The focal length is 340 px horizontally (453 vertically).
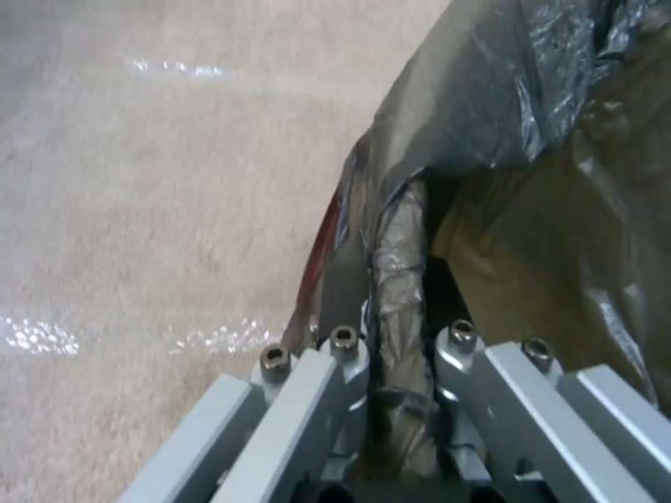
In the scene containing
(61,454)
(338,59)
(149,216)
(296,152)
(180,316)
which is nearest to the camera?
(61,454)

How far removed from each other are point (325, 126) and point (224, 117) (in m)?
0.17

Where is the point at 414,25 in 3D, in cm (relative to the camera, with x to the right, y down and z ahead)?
(18.2, -39.3, 77.7)

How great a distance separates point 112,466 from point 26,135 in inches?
16.50

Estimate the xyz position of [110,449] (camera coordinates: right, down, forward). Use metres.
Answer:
(-0.221, 0.144, 0.337)

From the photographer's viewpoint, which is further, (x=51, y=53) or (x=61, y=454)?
(x=51, y=53)

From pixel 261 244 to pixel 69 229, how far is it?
24.9cm

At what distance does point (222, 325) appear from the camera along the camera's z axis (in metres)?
0.41

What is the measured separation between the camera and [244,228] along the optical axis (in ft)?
1.58

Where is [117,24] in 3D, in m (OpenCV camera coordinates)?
(-0.420, -0.335, 0.659)

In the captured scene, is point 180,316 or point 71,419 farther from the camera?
point 180,316

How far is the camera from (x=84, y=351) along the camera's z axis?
0.38 m

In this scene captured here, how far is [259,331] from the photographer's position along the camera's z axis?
0.42 meters

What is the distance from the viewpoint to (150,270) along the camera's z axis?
17.07 inches

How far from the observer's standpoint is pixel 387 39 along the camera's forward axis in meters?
0.74

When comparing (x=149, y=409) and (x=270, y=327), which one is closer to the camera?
(x=149, y=409)

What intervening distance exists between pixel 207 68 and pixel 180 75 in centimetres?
4.8

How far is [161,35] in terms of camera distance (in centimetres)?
65.8

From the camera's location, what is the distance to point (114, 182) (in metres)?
0.49

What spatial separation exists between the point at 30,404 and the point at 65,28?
556mm

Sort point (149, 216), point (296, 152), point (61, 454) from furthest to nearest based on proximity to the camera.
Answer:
point (296, 152) > point (149, 216) > point (61, 454)

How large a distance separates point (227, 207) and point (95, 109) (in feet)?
0.89

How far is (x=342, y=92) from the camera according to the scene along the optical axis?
25.39 inches
